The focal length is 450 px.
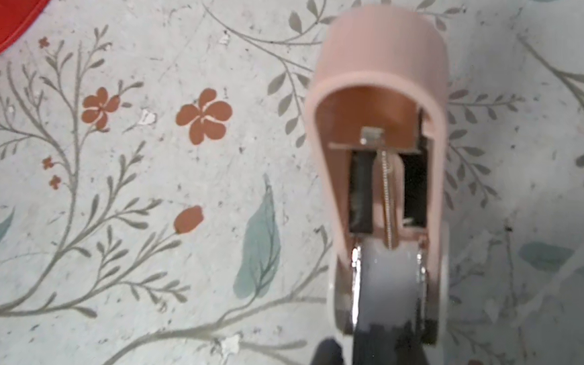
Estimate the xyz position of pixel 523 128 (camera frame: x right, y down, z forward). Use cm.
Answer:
(6.5, -1.4, 11.7)

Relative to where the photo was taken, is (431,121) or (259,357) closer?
(431,121)

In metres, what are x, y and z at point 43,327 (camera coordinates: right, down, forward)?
(-0.070, 0.038, 0.156)

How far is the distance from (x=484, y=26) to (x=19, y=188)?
6.02 inches

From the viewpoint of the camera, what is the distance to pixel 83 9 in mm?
162

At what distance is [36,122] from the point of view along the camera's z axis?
163mm

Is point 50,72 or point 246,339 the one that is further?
point 50,72

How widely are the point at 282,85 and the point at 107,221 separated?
0.214 feet

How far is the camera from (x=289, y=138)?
0.451ft

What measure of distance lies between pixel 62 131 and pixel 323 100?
4.83 inches

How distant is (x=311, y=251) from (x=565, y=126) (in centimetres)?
7.9

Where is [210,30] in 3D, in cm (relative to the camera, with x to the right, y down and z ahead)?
(-2.6, -4.7, 14.8)

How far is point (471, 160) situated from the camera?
121 millimetres

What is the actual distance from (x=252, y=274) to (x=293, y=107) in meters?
0.047

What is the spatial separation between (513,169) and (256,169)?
7.4 centimetres

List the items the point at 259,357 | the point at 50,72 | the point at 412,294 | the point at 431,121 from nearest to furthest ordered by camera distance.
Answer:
the point at 431,121, the point at 412,294, the point at 259,357, the point at 50,72

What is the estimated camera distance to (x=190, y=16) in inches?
5.93

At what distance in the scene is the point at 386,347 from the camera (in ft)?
0.341

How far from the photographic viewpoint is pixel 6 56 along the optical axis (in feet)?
0.556

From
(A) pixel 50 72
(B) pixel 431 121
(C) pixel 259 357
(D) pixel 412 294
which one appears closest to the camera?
(B) pixel 431 121

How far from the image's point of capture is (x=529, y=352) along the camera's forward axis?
11.4cm

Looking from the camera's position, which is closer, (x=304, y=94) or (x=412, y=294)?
(x=412, y=294)

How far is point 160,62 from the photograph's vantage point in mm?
152
